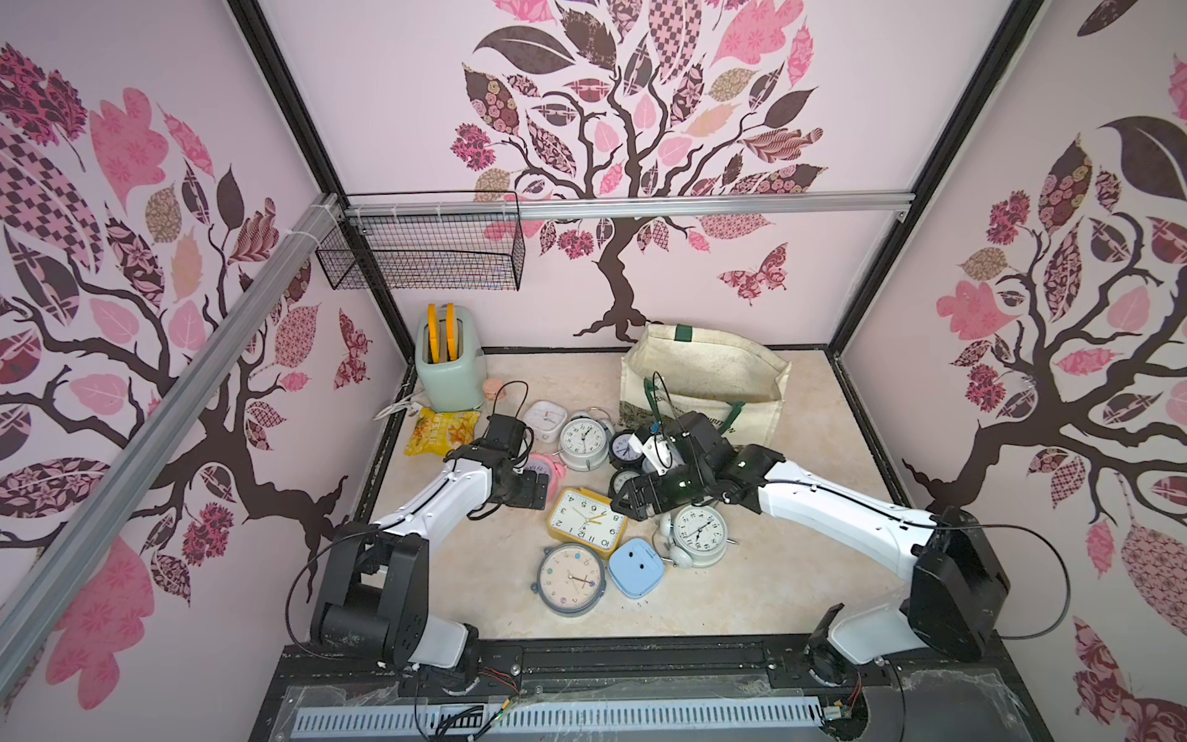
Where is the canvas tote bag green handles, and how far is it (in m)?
(672, 372), 1.040 m
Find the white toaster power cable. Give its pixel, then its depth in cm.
(399, 404), 107.7 cm
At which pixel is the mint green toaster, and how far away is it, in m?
(459, 386), 1.019 m
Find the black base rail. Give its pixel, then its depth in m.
(746, 661), 0.766 m
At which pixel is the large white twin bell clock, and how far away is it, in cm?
(697, 533), 86.3 cm
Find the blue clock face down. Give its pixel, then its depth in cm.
(636, 567), 82.9 cm
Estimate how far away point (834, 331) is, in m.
1.250
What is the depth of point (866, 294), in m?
1.110
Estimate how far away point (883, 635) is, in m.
0.555
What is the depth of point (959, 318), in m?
0.858
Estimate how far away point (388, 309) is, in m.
1.115
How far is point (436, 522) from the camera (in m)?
0.510
